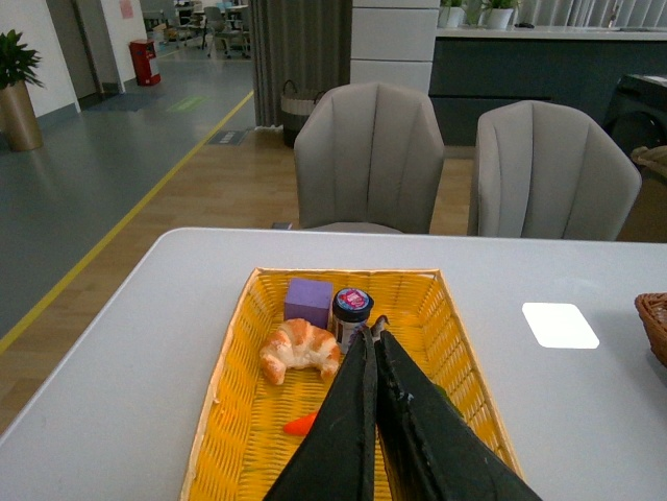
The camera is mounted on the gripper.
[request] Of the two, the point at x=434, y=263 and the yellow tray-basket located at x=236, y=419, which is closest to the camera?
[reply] the yellow tray-basket located at x=236, y=419
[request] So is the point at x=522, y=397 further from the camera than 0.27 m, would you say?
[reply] yes
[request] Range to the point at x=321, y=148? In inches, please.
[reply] 43.2 in
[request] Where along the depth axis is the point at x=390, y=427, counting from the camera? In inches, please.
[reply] 3.1 in
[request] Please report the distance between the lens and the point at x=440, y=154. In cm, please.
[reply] 102.4 cm
